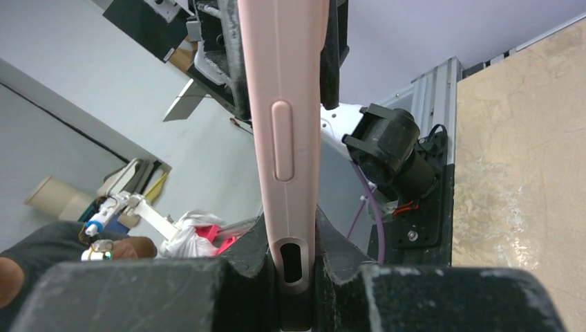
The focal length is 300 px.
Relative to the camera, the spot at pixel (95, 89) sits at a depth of 230 cm.
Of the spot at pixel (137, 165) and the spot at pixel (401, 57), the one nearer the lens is the spot at pixel (401, 57).
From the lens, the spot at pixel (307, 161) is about 6 cm away.
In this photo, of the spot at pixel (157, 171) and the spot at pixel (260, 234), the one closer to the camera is the spot at pixel (260, 234).
